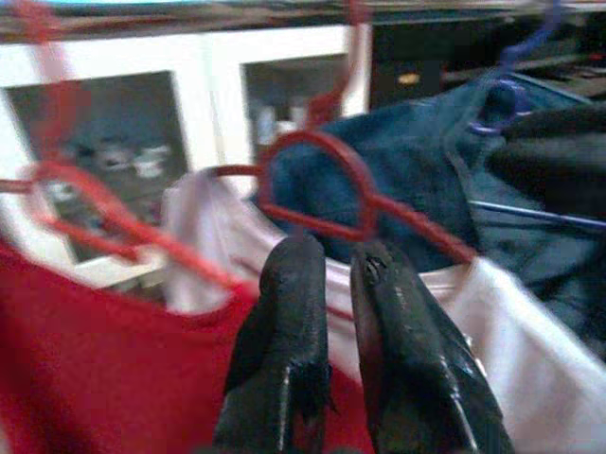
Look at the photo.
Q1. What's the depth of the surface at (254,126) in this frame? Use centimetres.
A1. Estimated at 79.7 centimetres.

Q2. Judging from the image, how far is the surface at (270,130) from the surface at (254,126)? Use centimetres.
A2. It comes to 4.0 centimetres.

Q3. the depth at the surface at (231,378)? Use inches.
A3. Roughly 2.5 inches from the viewpoint.

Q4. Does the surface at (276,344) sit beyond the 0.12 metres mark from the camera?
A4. no

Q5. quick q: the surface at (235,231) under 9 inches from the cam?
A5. no

